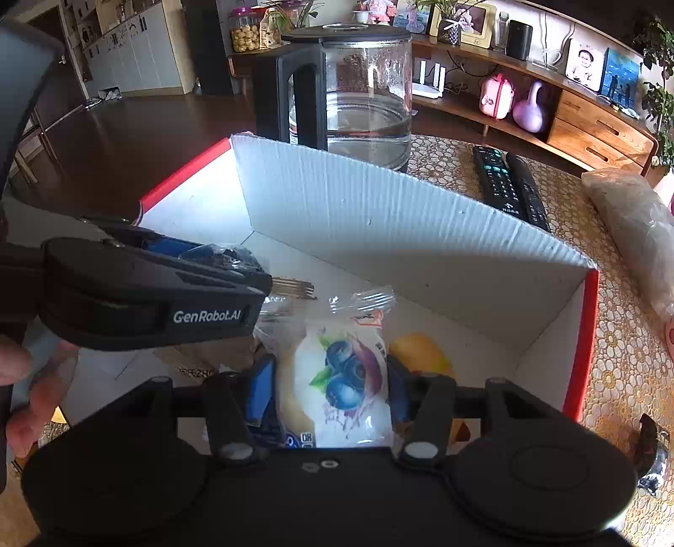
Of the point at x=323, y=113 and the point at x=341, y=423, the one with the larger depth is the point at x=323, y=113.
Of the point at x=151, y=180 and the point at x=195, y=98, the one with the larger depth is the point at x=195, y=98.
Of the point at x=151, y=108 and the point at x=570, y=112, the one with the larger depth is the point at x=151, y=108.
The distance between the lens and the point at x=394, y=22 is 125 cm.
